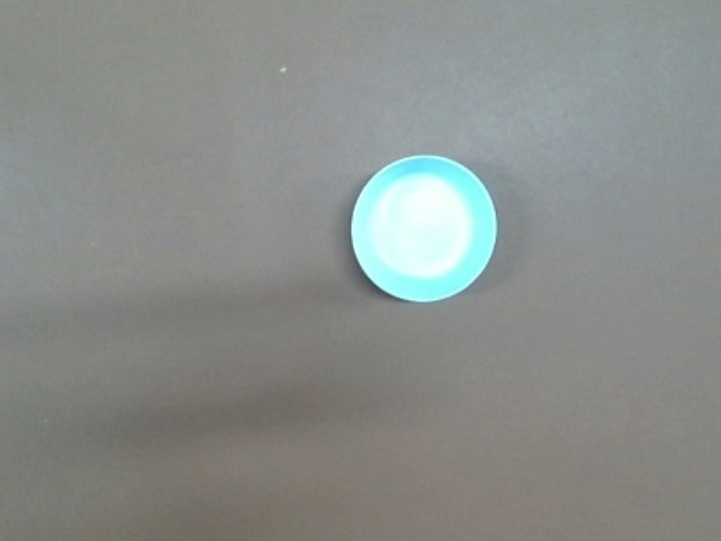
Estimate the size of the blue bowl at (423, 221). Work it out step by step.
Real size ≈ 12.4 cm
Opposite edges: (424, 156), (424, 301)
Size in the image = 301 - 156 = 145 px
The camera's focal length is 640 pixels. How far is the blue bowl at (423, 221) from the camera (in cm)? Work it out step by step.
Distance = focal length × real size / size in the image = 640 × 12.4 / 145 = 54.7 cm
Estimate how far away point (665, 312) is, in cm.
59.1
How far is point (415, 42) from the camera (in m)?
0.543
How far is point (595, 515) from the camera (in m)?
0.630
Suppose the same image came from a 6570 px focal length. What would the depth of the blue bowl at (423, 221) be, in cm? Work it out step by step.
Distance = focal length × real size / size in the image = 6570 × 12.4 / 145 = 561.8 cm
